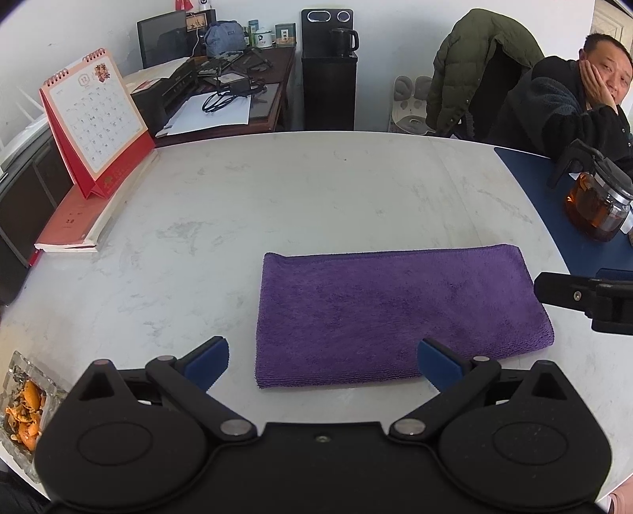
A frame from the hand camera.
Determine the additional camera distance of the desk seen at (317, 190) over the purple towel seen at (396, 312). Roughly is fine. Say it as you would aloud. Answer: Five inches
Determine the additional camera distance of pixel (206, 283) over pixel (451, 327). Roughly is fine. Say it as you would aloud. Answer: Two inches
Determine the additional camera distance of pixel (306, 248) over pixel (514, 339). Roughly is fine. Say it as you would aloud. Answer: Four inches
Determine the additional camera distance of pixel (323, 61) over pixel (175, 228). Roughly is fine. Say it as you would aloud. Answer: Thirty-seven inches
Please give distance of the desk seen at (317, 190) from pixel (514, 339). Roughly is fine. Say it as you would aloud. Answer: Thirteen inches
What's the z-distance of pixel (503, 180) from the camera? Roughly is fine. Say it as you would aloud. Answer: Eighteen inches
